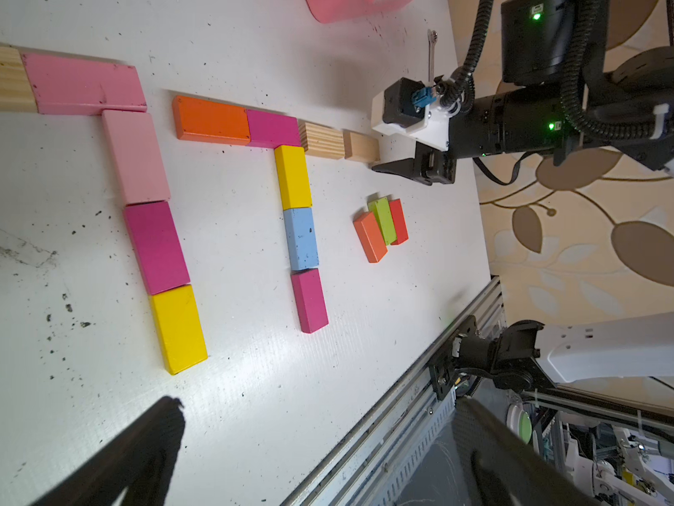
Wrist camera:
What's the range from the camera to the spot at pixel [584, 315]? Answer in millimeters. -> 671 mm
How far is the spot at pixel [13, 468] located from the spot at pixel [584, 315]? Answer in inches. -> 35.7 in
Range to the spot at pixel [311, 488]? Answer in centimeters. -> 29.5 cm
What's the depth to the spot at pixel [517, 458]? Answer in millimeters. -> 70 mm
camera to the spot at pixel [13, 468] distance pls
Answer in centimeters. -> 15.1 cm
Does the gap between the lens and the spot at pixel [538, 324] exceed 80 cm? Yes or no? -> No
